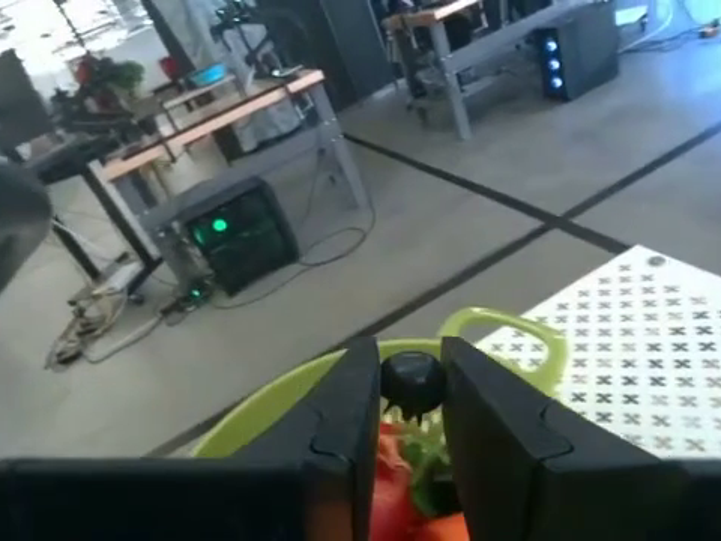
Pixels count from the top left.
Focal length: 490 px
The photo places the small dark berry at <412, 380> at a depth of 0.3 ft.
Between the point at <440, 74> and the point at <550, 196>, the one that comes first in depth is the point at <550, 196>.
A straight line from the point at <550, 196> to the small dark berry at <412, 380> would be 8.7 ft long.
Measured point to point, the point at <191, 62> and the point at <271, 104> are 3.7 ft apart.
